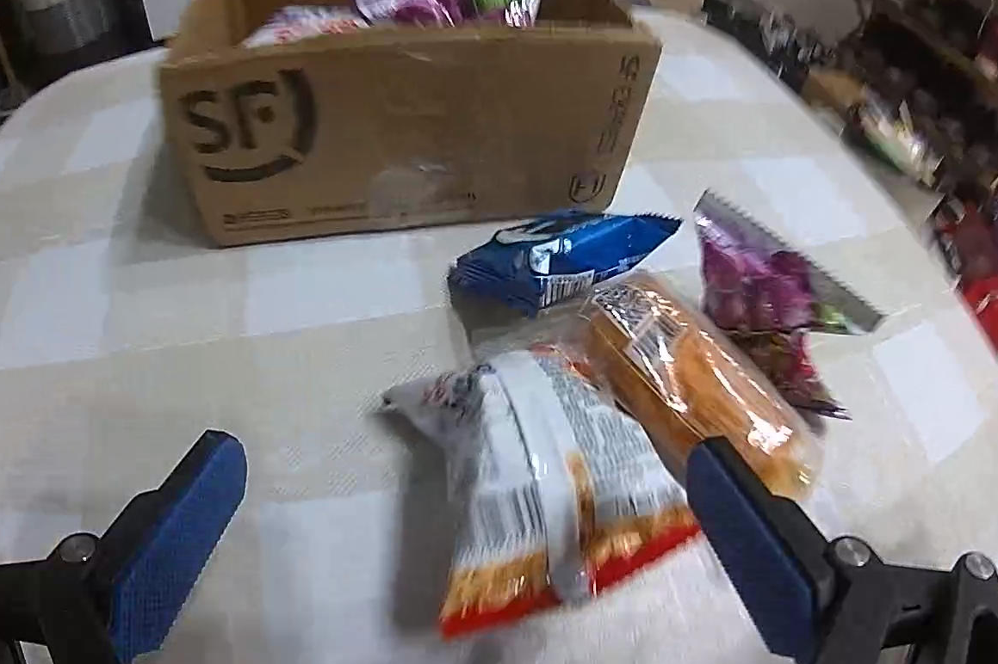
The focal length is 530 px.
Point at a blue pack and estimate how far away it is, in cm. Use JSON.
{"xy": [559, 261], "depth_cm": 22.0}
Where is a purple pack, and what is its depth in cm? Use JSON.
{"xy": [765, 279], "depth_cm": 20.2}
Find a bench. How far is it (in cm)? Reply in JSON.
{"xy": [77, 365], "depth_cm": 21.0}
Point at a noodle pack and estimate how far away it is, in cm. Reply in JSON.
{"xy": [550, 502], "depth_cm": 14.3}
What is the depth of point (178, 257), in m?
0.257
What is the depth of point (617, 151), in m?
0.266
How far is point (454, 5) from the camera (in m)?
0.246
